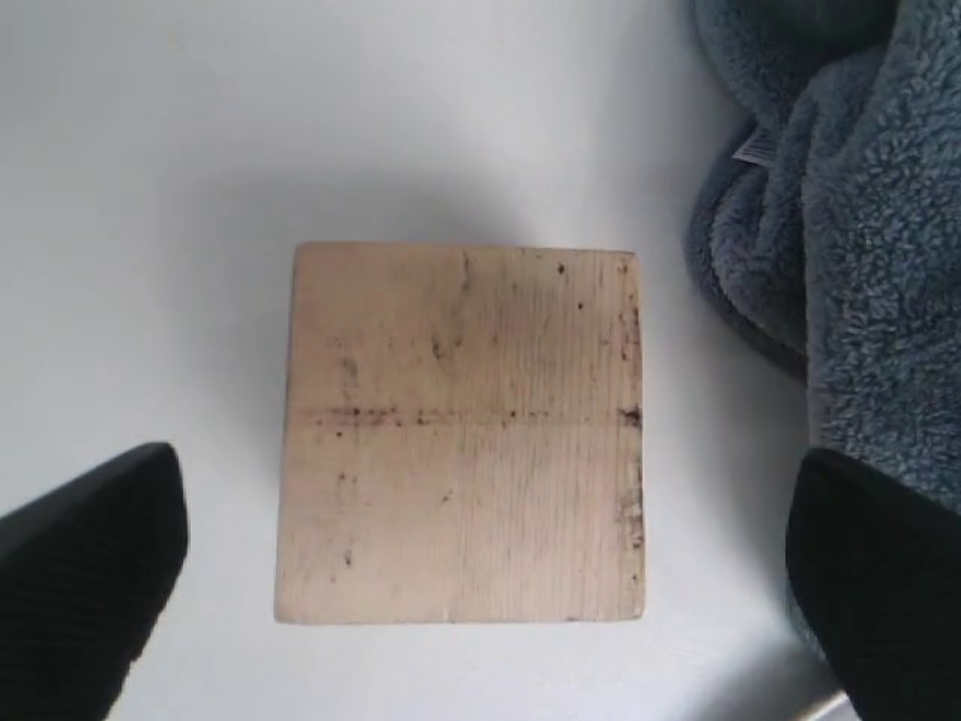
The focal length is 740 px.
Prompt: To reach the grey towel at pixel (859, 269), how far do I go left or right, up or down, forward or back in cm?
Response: 8.7 right, 2.7 up and 6.4 forward

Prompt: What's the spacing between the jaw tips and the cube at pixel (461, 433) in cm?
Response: 4.0

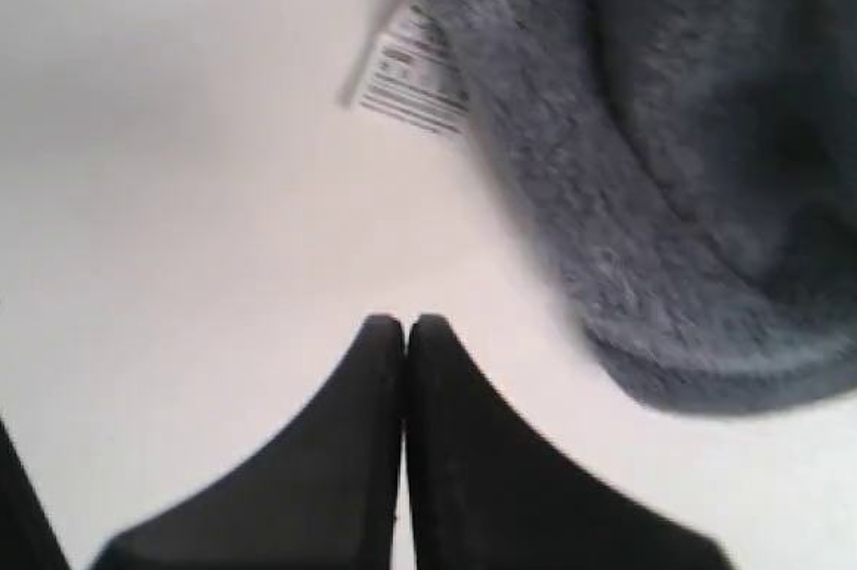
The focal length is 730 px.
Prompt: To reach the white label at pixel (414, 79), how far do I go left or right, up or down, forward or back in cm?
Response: 0.4 right, 3.9 up and 8.1 forward

